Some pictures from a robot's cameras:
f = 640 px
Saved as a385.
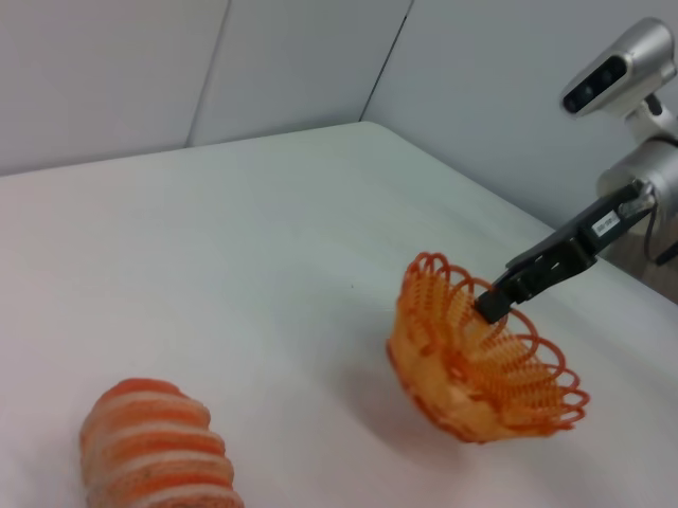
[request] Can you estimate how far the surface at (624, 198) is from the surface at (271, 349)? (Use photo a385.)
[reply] Somewhere around 9.8 in.
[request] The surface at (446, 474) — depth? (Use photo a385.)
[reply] I'd estimate 15.3 in.
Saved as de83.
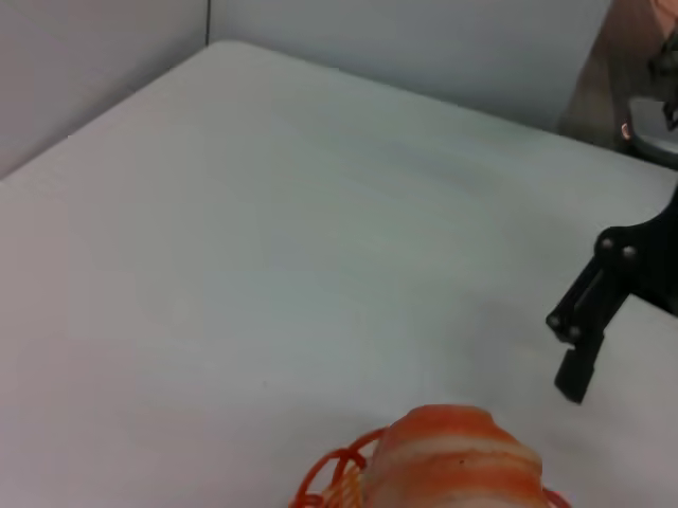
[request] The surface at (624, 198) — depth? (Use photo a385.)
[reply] Approximately 16.5 in.
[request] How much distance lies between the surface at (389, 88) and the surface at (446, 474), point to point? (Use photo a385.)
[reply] I get 24.9 in.
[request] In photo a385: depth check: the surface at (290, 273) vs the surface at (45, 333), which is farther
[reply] The surface at (290, 273), it's more distant.
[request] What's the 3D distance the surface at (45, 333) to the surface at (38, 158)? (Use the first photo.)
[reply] 6.9 in
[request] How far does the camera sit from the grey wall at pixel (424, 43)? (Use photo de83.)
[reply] Somewhere near 25.4 in.
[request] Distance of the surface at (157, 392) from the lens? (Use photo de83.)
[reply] The camera is 12.5 in from the surface at (157, 392).
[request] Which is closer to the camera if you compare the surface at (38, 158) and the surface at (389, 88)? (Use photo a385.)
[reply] The surface at (38, 158) is nearer the lens.
